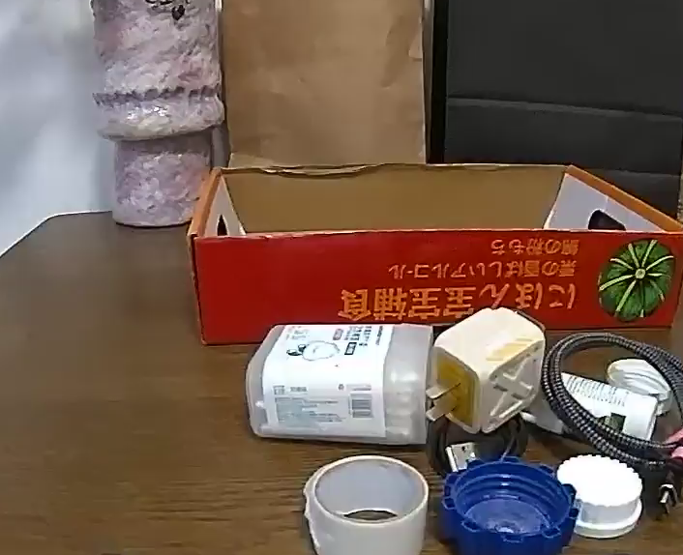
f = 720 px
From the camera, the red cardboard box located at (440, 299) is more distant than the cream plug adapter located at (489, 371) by 0.16 m.
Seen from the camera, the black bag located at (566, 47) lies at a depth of 0.67 m.
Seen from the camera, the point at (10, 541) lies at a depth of 0.27 m.
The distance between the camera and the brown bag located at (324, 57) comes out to 0.72 m.
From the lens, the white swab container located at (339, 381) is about 0.32 m away.
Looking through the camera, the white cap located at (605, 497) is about 0.27 m away.
